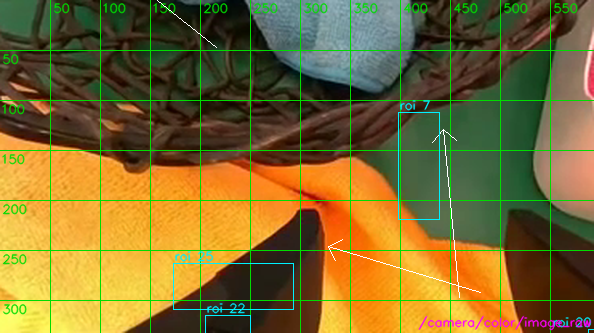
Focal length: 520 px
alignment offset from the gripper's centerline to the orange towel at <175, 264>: Left by 8.1cm, then down by 5.0cm
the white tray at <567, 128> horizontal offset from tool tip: Right by 6.8cm
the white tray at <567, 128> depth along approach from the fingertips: 9.7cm
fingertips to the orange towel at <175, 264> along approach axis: 6.9cm
